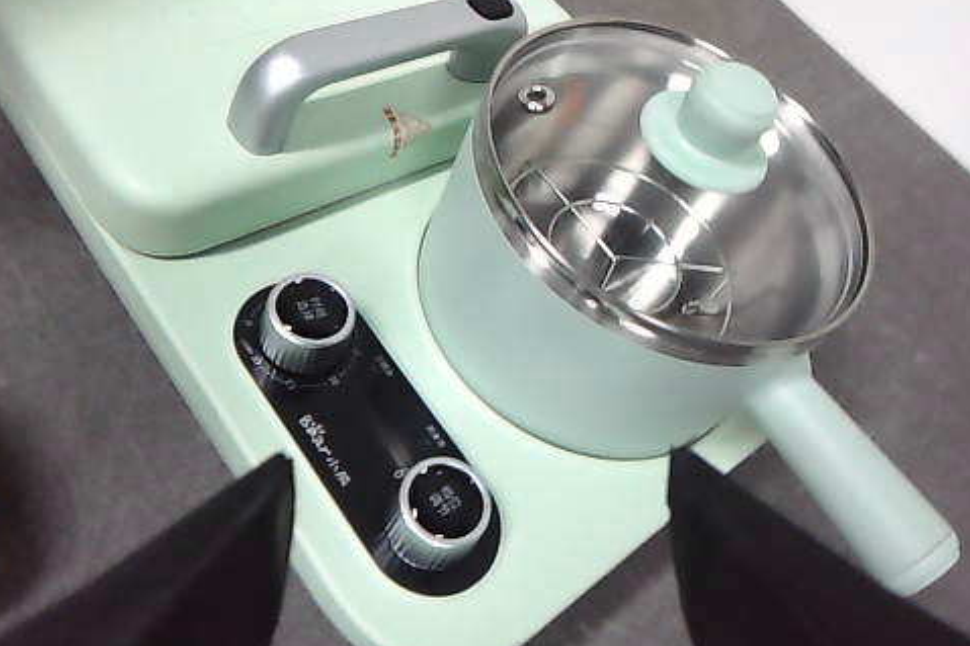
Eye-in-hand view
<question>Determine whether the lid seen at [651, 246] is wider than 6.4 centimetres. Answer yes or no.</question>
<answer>Yes.</answer>
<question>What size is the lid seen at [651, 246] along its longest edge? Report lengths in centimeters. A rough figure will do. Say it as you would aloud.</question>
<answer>Fifteen centimetres.</answer>
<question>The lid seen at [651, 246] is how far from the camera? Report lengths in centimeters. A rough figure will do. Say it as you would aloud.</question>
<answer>Forty centimetres.</answer>
